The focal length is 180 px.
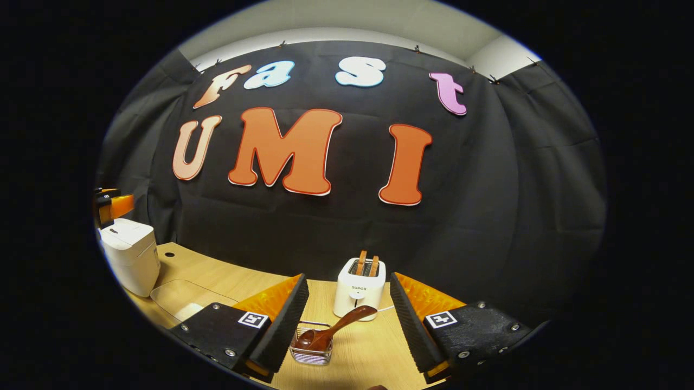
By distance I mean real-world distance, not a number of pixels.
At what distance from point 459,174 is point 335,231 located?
527 mm

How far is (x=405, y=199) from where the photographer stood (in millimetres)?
563

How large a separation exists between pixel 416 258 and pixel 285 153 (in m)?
0.639

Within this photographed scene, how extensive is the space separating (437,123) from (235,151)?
0.782m

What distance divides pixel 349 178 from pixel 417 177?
23.4 centimetres

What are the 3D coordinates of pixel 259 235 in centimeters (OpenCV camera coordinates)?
(-31.7, 14.7, 55.1)

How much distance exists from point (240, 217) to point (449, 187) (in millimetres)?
778

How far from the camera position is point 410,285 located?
110 mm

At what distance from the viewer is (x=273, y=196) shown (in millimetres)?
533

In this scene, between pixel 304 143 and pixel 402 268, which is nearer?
pixel 304 143

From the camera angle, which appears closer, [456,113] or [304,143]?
[304,143]

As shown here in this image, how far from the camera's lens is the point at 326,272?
60.0cm

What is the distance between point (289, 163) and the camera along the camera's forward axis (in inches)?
20.49

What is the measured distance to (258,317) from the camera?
2.41 inches

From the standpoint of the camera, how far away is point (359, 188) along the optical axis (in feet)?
1.808

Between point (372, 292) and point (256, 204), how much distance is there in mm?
471

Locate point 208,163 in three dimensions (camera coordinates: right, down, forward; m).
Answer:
(-0.540, -0.156, 0.493)

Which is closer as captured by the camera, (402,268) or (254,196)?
(254,196)

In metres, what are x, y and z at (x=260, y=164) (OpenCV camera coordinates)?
(-0.292, -0.130, 0.512)

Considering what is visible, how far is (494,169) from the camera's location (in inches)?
19.72

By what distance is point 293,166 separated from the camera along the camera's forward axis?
52.1cm
